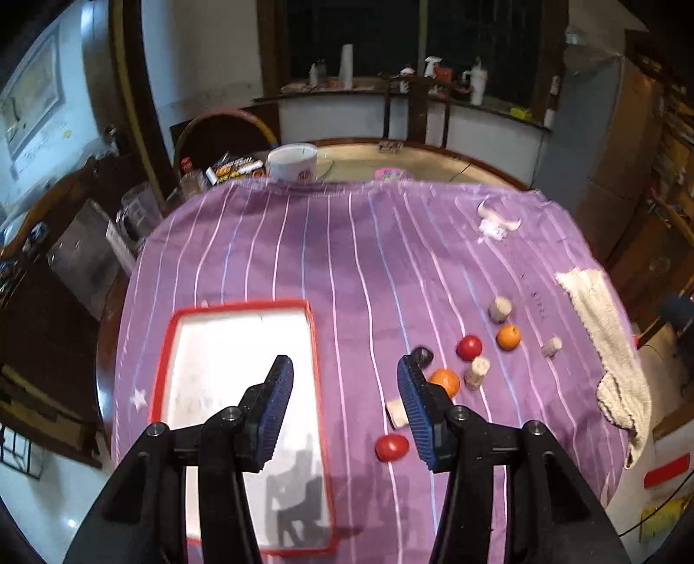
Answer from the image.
Q1. Where in the image can you see a red fruit?
A1. [391, 447]

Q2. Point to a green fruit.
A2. I can't find the green fruit in this picture.

Q3. Distance of the red-rimmed white tray from camera < 61 cm?
A3. yes

Q4. which one is more distant point [439, 81] or point [381, 444]
A4. Between point [439, 81] and point [381, 444], the greater distance from the camera belongs to point [439, 81].

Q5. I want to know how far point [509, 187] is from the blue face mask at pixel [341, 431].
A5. I can't tell, because I don't see any blue face mask.

